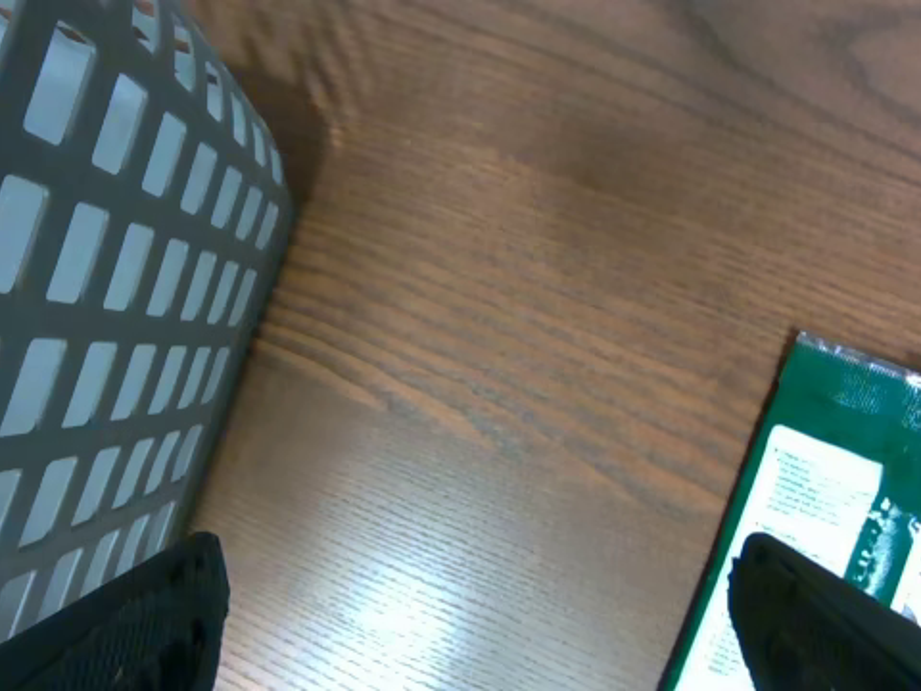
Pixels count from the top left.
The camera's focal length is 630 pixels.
In the plane at right angles to the fingers, the tool must move to align with the grey slotted basket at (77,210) by ten centimetres left and three centimetres up.
Along the camera's viewing axis, the grey slotted basket is sixteen centimetres out.
